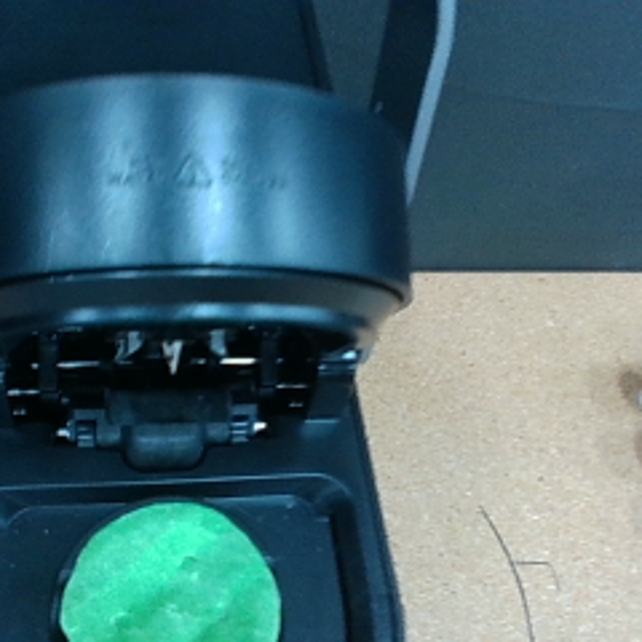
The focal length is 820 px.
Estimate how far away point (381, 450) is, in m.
0.543
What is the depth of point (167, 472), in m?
0.226
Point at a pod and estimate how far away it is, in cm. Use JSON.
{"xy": [169, 576], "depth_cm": 21.0}
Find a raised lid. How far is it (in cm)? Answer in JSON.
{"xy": [161, 201], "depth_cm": 13.5}
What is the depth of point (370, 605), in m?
0.212
